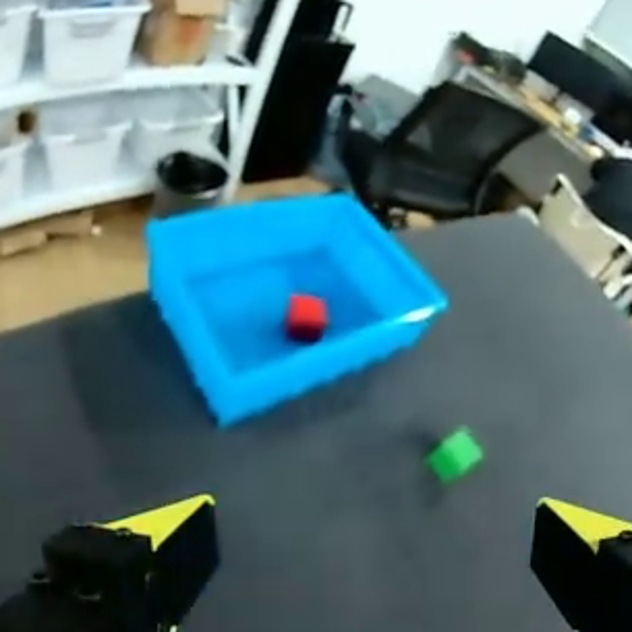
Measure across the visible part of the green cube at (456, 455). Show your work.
True size: about 4.9 cm
Edge pixels: (433, 475), (475, 439)
Size in the image = sqrt((475 - 433)^2 + (475 - 439)^2) = 55 px
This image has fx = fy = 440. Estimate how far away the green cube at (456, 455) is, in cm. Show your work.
Distance from the camera = focal length * true size / size in the image = 440 * 4.9 / 55 = 39.2 cm
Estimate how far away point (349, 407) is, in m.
0.376
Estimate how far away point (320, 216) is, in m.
0.445
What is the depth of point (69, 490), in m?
0.230
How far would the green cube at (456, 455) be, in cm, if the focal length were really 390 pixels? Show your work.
Distance from the camera = focal length * true size / size in the image = 390 * 4.9 / 55 = 34.7 cm
